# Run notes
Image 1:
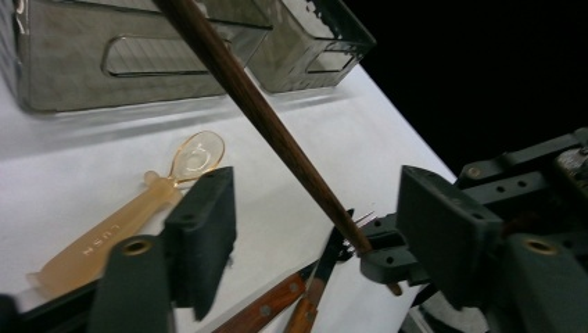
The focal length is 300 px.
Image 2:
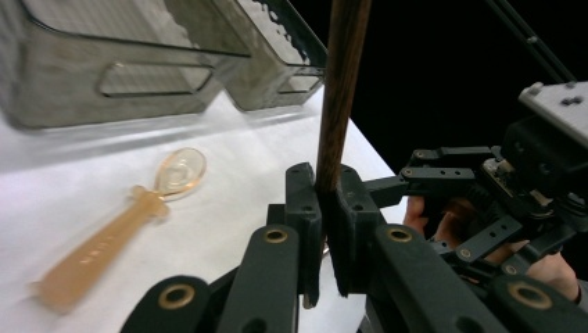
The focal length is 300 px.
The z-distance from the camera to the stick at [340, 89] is 70 mm.
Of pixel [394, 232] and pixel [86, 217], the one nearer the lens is pixel [394, 232].
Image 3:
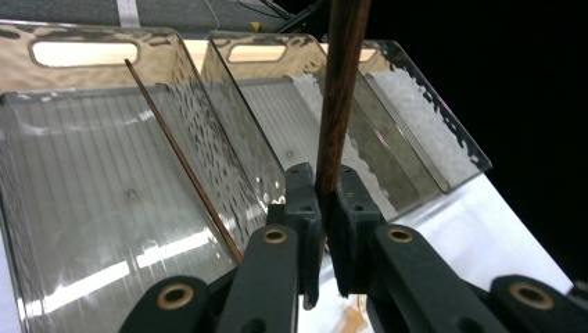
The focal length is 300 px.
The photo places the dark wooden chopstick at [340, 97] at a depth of 71 mm.
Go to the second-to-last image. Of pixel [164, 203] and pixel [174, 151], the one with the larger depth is pixel [174, 151].
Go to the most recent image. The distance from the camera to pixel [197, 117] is 303 mm.
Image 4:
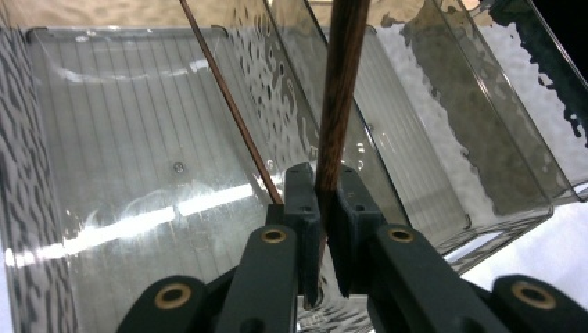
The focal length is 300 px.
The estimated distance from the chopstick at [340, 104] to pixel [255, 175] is 172 mm.
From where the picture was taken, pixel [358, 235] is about 77 mm away.
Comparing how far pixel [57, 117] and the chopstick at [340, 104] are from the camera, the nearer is the chopstick at [340, 104].
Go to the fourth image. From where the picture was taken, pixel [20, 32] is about 207 mm away.
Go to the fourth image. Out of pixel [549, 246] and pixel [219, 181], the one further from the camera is pixel [549, 246].
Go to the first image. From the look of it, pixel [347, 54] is 347 mm from the camera.
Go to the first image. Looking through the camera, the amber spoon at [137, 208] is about 165 mm away.
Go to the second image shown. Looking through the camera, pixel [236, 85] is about 327 mm away.
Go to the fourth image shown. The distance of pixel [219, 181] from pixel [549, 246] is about 382 mm.
